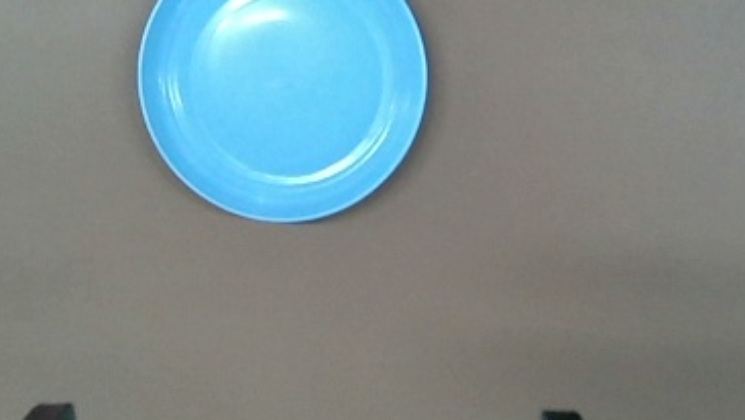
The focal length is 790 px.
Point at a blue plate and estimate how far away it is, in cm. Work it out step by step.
Position in the image: (283, 56)
Edges: (139, 77), (426, 77)
Size in pixels = 426 - 139 = 287 px
Actual size ≈ 19.9 cm
Distance from the camera = focal length * actual size / size in pixels = 790 * 19.9 / 287 = 54.8 cm
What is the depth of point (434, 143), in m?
0.57
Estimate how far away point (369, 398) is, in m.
0.59
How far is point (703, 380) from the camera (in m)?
0.58
